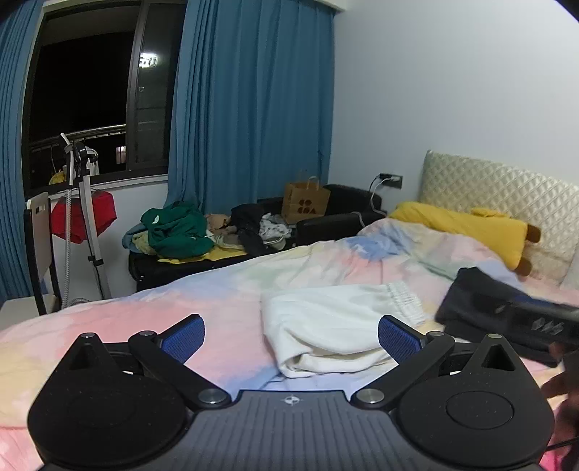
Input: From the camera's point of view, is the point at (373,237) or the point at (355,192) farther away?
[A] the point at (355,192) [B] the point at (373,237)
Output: [A]
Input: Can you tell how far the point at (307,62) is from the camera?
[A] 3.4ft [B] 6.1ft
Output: [B]
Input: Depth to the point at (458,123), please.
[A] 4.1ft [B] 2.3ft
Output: [A]
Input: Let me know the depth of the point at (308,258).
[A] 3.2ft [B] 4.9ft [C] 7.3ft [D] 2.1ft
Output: [A]
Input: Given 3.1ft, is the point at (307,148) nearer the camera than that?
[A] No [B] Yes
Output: [A]
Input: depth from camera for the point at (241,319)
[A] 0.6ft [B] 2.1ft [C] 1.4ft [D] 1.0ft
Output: [B]
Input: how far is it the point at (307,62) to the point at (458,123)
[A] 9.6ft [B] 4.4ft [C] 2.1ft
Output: [B]
